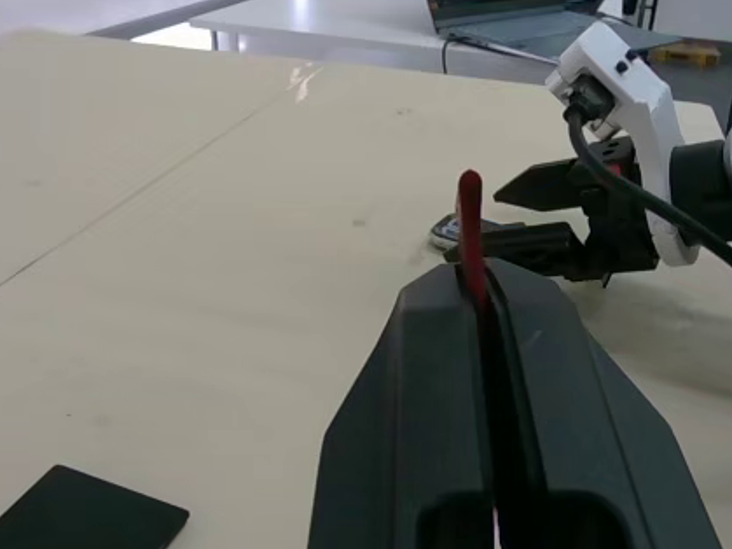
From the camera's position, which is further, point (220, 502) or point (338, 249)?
point (338, 249)

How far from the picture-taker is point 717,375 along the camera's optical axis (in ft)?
0.977

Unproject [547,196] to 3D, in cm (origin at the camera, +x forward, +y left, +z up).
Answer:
(35.0, -9.4, 4.0)

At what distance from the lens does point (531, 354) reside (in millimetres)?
71

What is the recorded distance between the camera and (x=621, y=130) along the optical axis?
31.5 centimetres

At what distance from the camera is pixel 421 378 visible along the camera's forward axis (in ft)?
0.226

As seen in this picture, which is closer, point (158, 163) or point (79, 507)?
point (79, 507)

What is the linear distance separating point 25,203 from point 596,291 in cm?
34.6

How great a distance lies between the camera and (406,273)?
1.209 feet

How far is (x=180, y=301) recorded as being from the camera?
0.347 meters

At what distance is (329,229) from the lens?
1.352 ft

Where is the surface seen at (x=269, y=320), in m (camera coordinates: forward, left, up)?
(0.333, 0.045, -0.021)

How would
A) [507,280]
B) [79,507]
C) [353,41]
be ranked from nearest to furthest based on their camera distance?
[507,280], [79,507], [353,41]

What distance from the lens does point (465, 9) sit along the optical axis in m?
1.044

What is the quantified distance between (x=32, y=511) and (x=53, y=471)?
0.056ft

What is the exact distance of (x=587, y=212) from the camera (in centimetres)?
32.8

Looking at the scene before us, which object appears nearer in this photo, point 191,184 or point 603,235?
point 603,235

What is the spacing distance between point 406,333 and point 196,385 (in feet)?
0.771

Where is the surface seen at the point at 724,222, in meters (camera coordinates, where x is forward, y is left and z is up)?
(0.297, -0.161, 0.023)

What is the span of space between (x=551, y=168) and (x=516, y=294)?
0.280 m

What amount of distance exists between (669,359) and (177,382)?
216mm

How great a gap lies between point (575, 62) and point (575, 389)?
0.266 meters

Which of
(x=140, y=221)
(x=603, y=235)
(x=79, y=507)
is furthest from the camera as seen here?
(x=140, y=221)
